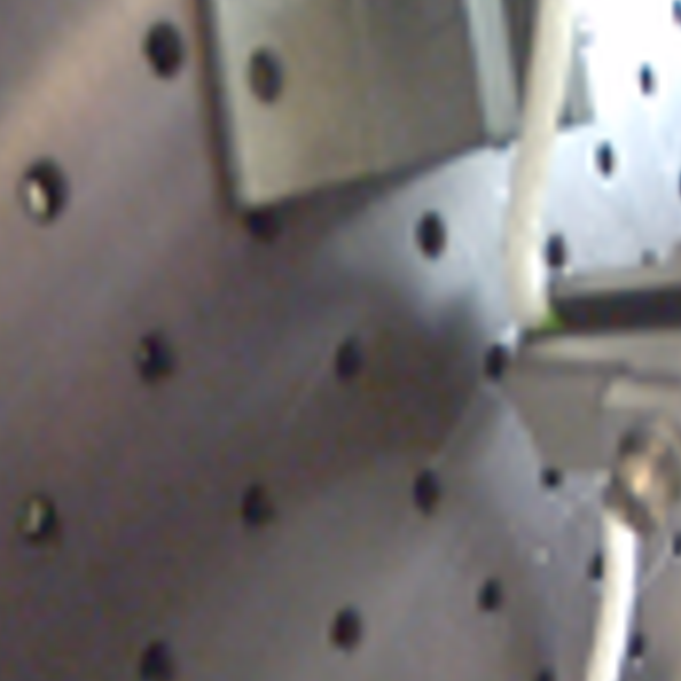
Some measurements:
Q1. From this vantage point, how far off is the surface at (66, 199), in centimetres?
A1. approximately 11.1 centimetres

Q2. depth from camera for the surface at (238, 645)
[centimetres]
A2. approximately 12.6 centimetres

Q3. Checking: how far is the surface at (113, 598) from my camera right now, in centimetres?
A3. approximately 11.4 centimetres

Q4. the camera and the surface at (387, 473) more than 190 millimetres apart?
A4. no

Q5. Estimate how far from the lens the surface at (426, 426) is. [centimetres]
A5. approximately 14.7 centimetres

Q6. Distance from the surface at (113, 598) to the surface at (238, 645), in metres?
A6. approximately 0.022 metres

